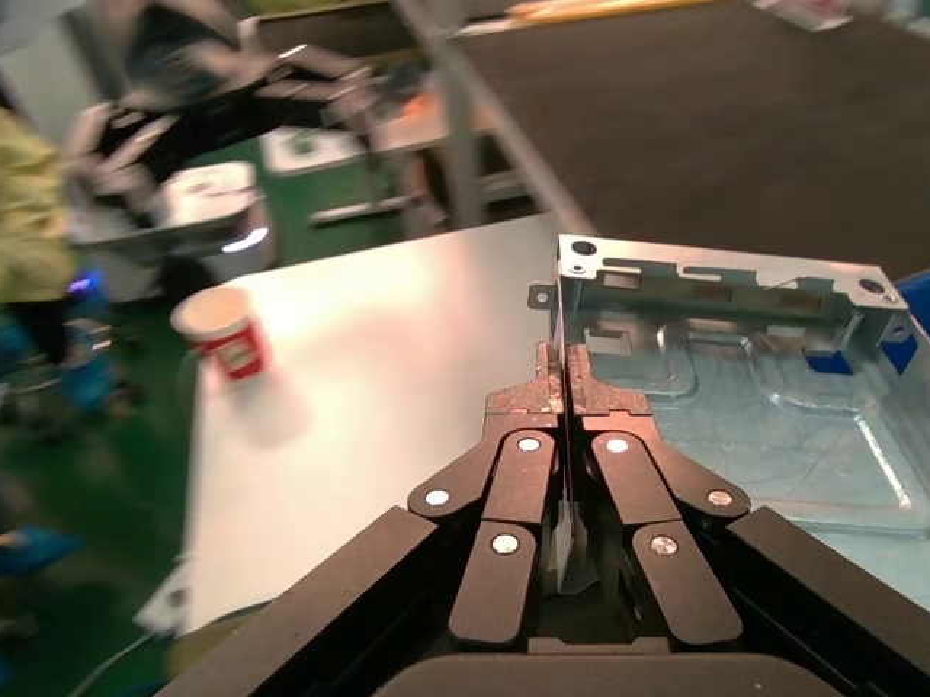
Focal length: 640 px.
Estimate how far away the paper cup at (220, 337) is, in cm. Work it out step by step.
Physical size ~ 11.0 cm
Edges: (203, 290), (236, 379)
Size in pixels = sqrt((236 - 203)**2 + (379 - 290)**2) = 95 px
Depth = focal length * physical size / size in pixels = 640 * 11.0 / 95 = 74.1 cm
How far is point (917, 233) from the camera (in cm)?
53.1
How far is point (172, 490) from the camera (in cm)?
150.2
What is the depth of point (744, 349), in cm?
20.3
